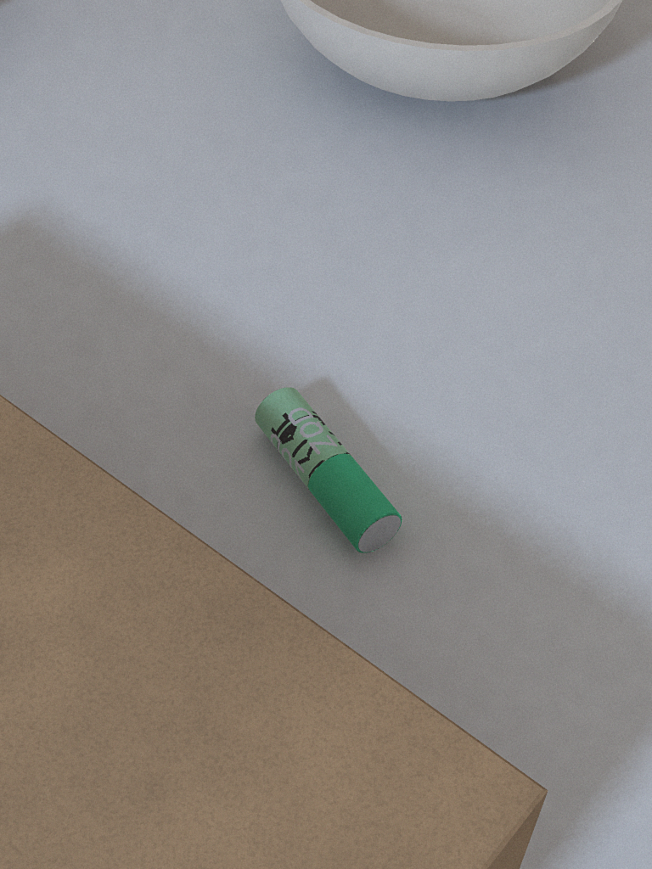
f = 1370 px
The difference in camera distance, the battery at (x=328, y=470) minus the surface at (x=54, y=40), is -14 cm.
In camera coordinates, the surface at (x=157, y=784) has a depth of 24 cm.
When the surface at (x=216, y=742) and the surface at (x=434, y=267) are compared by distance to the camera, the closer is the surface at (x=216, y=742).
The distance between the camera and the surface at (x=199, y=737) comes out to 25 cm.
